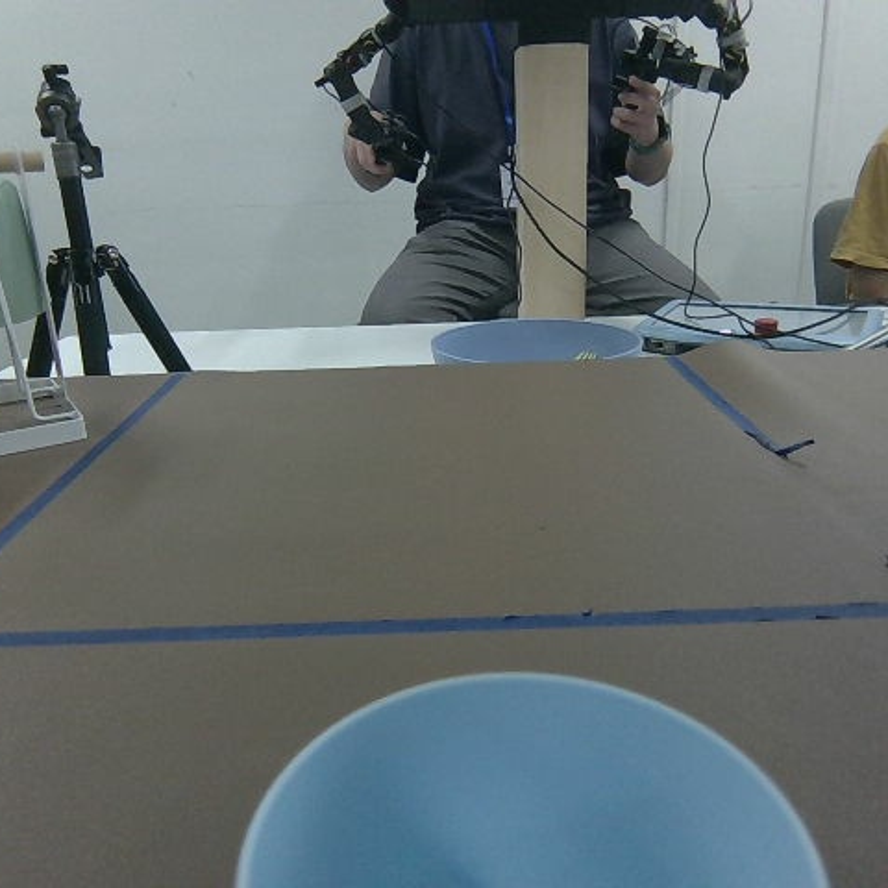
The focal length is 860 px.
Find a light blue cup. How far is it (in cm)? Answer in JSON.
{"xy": [531, 796], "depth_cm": 15.4}
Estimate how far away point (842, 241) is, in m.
1.631
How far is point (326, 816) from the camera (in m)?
0.139
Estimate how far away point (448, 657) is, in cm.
30.9
